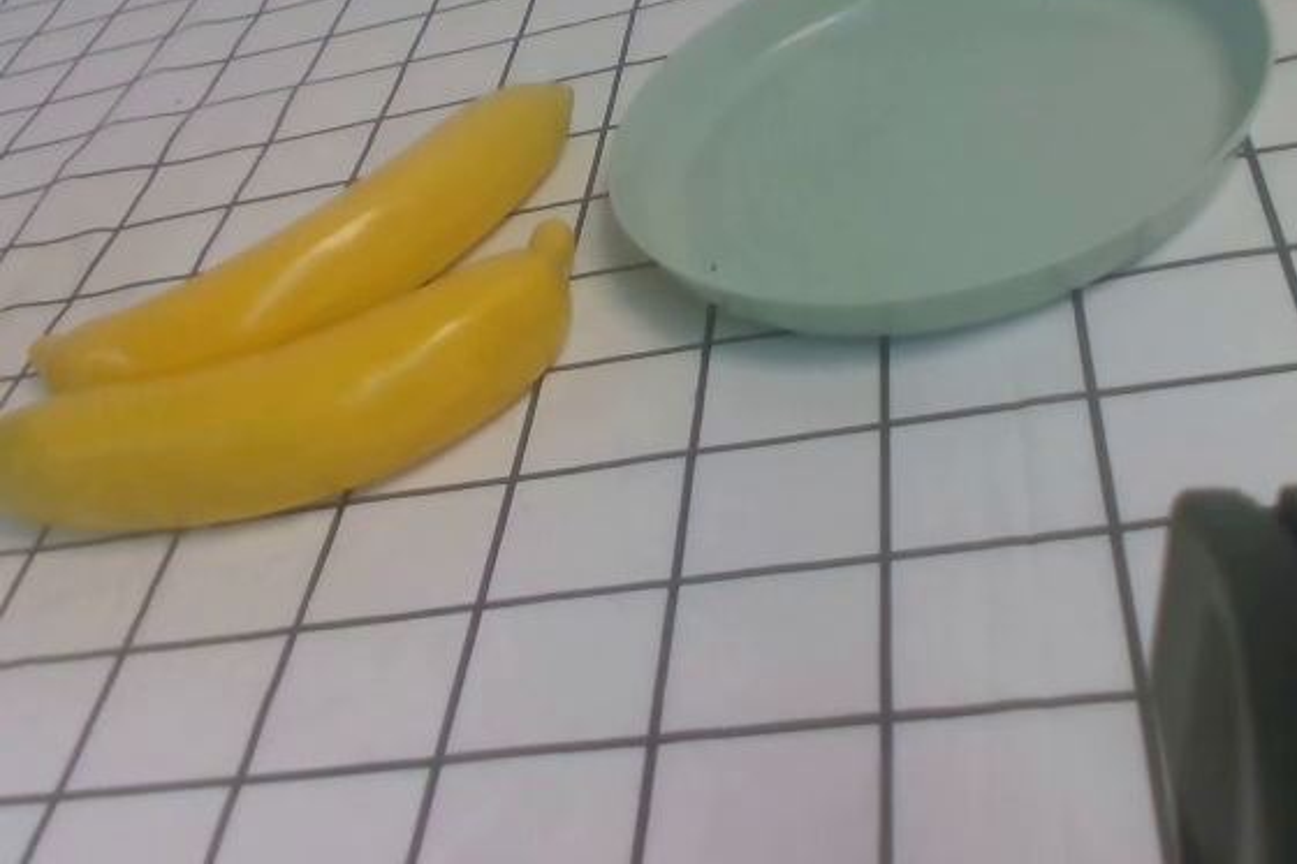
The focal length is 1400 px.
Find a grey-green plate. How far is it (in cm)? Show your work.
Pixel: (950, 123)
Endpoints: (616, 215), (1270, 43)
Size in pixels = √((1270 - 616)² + (215 - 43)²) = 676 px
Actual size ≈ 18.2 cm
Distance = focal length × actual size / size in pixels = 1400 × 18.2 / 676 = 37.7 cm
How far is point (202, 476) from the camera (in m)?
0.36
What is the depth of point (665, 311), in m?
0.39
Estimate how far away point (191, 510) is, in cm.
37.0
